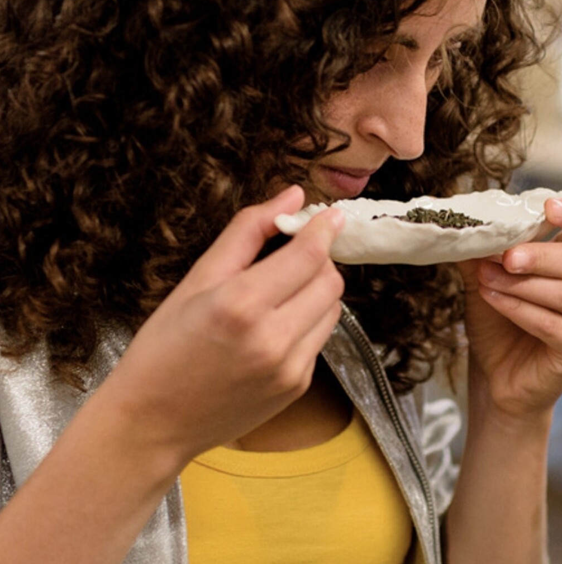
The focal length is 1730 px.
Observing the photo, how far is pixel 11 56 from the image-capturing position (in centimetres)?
128

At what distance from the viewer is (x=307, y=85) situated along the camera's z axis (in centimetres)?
126

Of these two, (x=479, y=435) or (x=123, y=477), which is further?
(x=479, y=435)

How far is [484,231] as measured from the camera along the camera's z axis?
4.26 ft

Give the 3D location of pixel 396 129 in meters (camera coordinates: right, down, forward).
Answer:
(0.08, -0.11, 1.28)

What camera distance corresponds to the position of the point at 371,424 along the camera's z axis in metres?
1.37

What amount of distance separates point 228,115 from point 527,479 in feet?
1.35

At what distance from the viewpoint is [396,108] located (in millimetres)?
1288

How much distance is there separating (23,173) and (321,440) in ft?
1.03

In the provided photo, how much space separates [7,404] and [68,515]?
155mm

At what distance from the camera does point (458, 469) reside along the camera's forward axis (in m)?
1.54

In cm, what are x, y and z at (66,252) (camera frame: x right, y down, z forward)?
(-16, -2, 125)

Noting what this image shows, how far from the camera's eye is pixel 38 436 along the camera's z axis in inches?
48.1

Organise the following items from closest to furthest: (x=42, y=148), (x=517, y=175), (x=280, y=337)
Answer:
(x=280, y=337), (x=42, y=148), (x=517, y=175)

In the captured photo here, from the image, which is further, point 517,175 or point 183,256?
point 517,175

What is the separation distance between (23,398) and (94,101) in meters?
0.22

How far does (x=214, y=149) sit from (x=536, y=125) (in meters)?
0.45

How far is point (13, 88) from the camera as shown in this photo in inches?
50.0

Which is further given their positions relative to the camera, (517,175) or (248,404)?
(517,175)

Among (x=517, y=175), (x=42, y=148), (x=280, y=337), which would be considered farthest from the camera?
(x=517, y=175)

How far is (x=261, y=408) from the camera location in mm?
1111

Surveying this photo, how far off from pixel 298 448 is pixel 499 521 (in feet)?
0.65

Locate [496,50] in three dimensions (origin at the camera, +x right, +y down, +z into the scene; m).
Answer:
(0.18, -0.20, 1.51)
